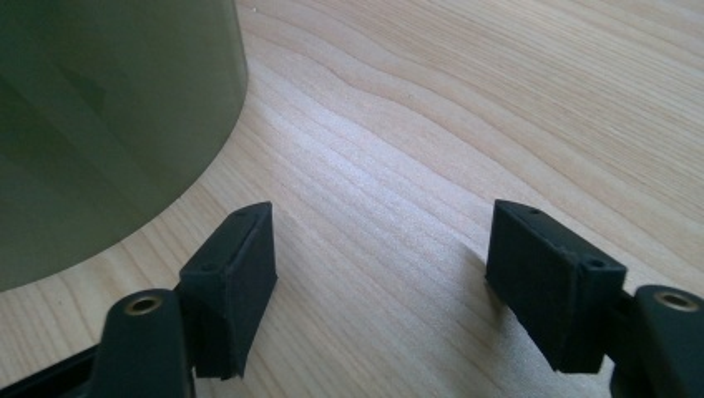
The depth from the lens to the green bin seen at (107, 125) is 8.8 centimetres.
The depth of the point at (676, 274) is 10.6 centimetres.
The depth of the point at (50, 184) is 8.6 centimetres.
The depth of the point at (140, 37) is 7.2 centimetres.
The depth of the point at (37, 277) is 10.6 centimetres.
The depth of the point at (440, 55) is 15.7 centimetres.
